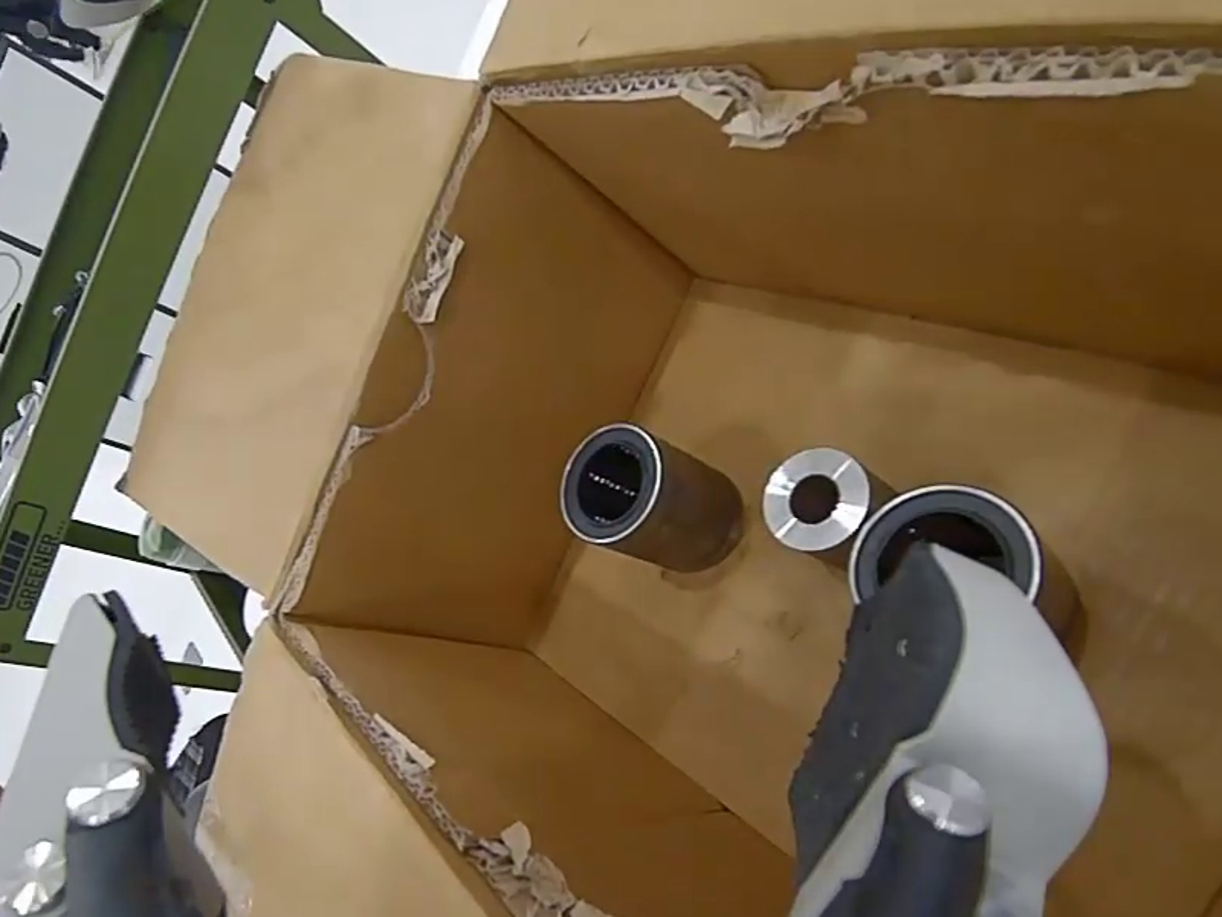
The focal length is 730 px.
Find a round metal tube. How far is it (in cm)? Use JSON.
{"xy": [663, 514], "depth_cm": 28.4}
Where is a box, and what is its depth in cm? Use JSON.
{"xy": [1077, 149], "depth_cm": 14.7}
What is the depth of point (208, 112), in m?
0.579
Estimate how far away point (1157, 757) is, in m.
0.212
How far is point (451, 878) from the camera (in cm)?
20.3
